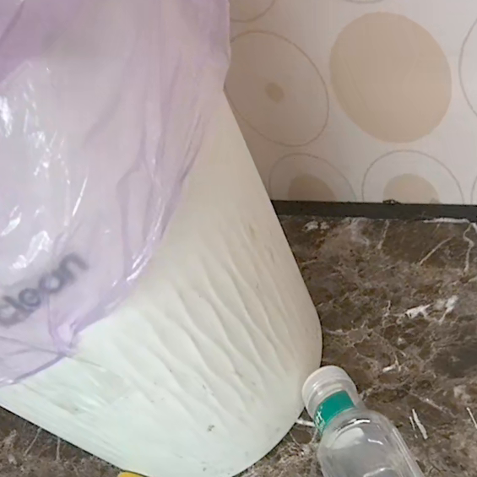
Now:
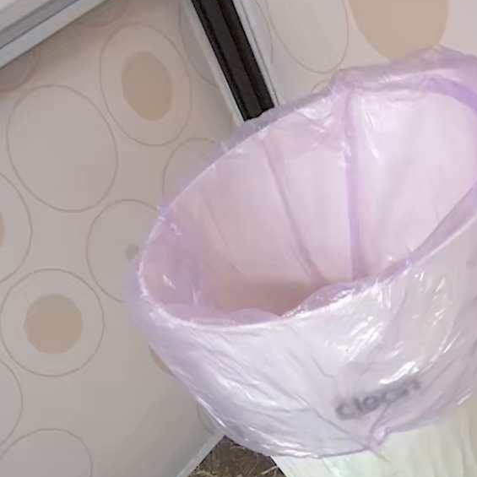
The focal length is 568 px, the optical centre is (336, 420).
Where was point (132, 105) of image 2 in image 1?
out of view
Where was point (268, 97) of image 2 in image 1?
out of view
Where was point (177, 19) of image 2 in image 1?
out of view
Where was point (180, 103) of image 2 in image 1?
out of view
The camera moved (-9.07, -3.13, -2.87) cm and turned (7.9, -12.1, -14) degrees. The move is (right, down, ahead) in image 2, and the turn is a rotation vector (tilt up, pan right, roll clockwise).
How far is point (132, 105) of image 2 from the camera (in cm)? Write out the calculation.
Same point in image 1: out of view, so can't triangulate
Estimated depth ≈ 58.5 cm
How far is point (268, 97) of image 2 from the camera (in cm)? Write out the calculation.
Same point in image 1: out of view, so can't triangulate
Estimated depth ≈ 65.9 cm
